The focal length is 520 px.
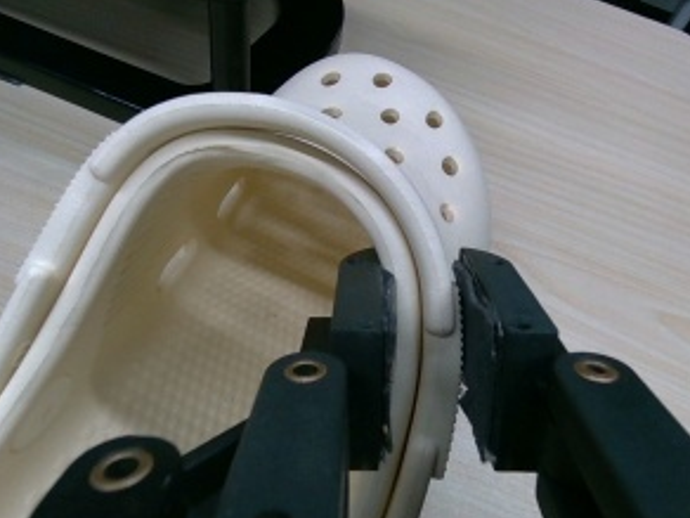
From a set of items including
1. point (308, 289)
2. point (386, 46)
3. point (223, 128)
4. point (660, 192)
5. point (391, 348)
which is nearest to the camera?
point (391, 348)

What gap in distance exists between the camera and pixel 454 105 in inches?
12.28

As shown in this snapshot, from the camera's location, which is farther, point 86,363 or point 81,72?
point 81,72

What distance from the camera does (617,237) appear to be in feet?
0.864

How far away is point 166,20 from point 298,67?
9.4 centimetres

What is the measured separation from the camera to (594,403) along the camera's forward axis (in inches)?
2.46

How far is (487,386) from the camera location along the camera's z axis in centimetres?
8.0

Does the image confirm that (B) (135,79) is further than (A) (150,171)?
Yes

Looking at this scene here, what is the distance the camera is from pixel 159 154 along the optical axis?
109 millimetres

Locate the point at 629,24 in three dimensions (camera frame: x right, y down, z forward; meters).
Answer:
(0.249, -0.204, 0.430)

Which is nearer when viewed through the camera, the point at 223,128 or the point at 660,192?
the point at 223,128

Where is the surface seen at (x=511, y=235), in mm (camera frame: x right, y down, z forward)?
(84, -12, 252)

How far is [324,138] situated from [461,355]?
1.90 inches

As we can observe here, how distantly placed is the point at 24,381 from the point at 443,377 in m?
0.080

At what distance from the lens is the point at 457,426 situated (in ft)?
0.619

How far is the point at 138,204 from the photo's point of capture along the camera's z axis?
0.111 meters

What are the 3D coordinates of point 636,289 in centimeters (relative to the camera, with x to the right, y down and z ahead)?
(14.3, 1.5, 24.3)

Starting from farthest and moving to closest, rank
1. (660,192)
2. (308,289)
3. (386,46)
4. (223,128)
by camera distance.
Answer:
1. (386,46)
2. (660,192)
3. (308,289)
4. (223,128)

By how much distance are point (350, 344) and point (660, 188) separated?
294 mm

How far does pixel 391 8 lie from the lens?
1.222ft

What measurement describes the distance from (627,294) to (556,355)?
197 mm

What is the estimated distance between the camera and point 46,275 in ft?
0.334

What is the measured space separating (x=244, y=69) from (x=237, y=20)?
0.073ft
